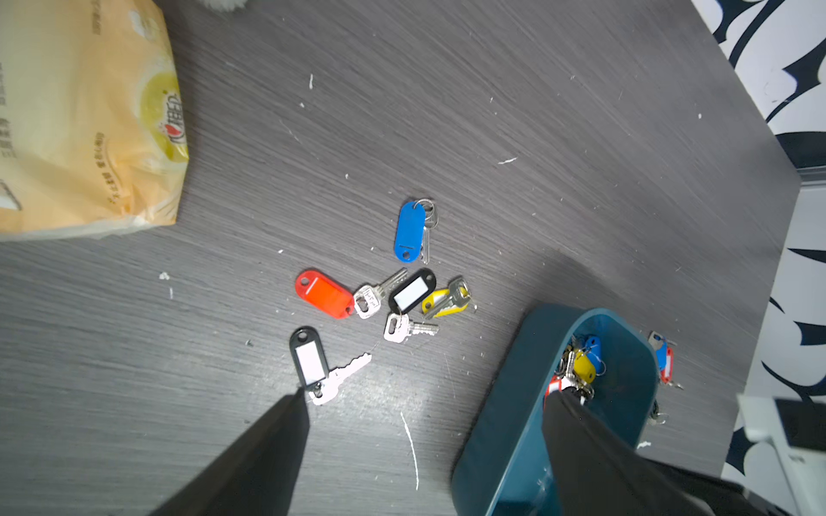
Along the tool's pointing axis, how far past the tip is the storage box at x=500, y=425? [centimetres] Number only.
10.1
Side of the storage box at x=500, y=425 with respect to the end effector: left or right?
right
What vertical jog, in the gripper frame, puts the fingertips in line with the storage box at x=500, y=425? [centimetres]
15.9 down
